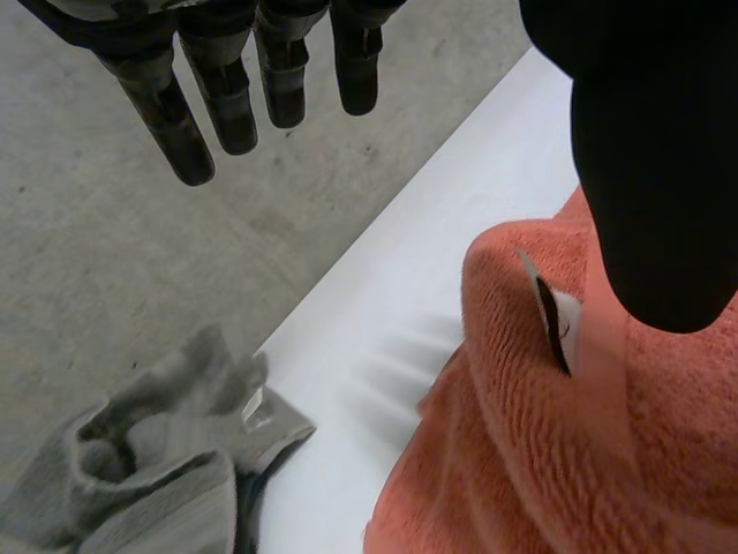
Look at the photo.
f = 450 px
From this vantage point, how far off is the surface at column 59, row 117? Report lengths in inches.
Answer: Somewhere near 19.9 in.
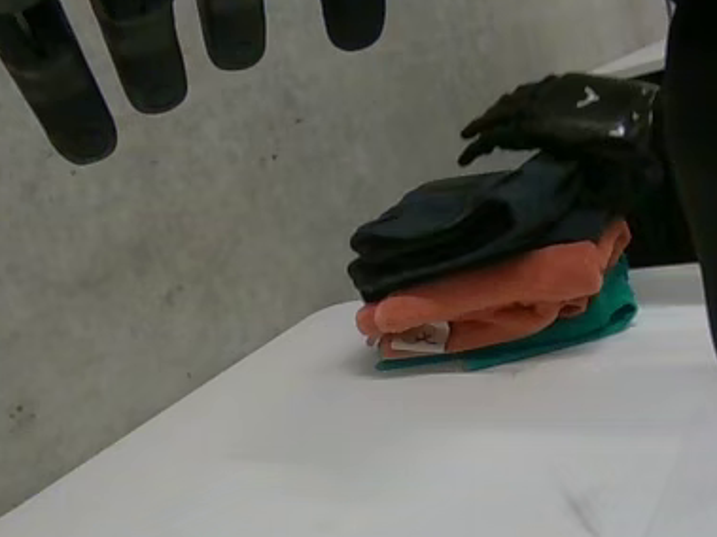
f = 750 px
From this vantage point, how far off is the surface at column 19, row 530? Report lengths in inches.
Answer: Somewhere near 23.9 in.
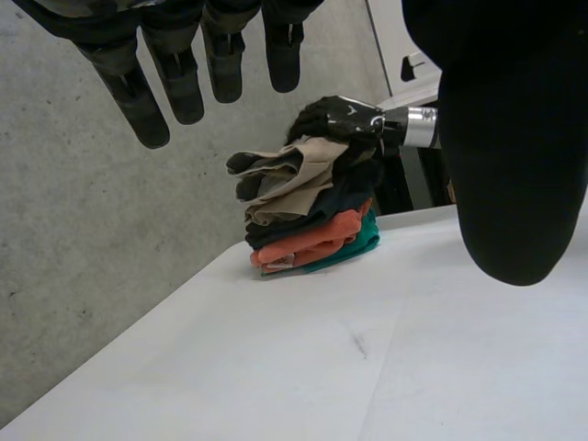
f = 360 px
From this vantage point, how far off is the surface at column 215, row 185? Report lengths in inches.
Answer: Somewhere near 39.1 in.
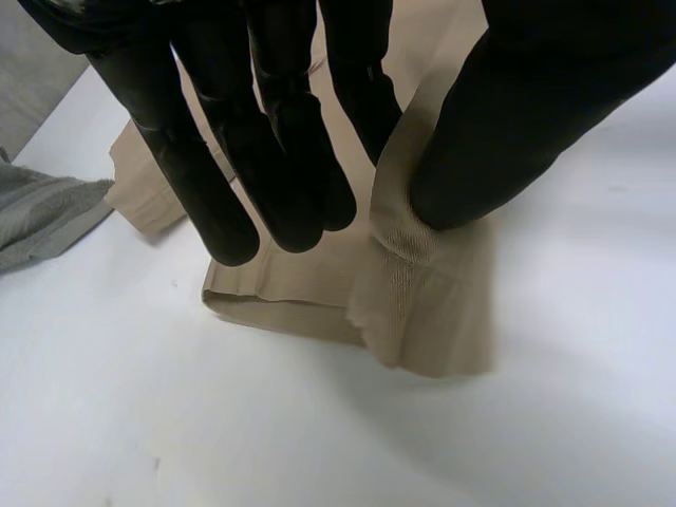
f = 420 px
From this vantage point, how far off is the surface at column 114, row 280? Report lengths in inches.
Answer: Somewhere near 13.7 in.
